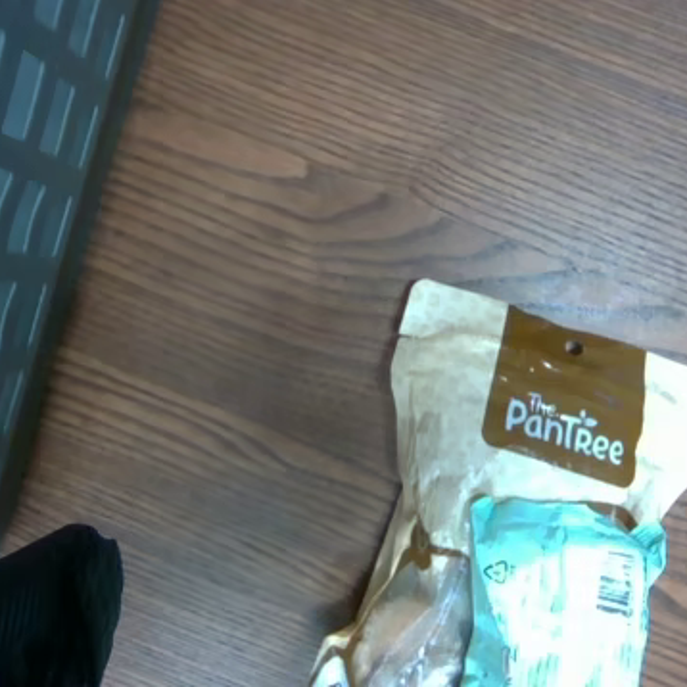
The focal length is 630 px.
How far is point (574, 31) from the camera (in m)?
0.28
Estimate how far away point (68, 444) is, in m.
0.29
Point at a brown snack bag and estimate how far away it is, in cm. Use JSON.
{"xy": [547, 415], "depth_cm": 25.8}
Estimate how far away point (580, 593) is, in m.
0.23
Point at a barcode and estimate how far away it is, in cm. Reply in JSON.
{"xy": [615, 588], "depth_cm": 23.6}
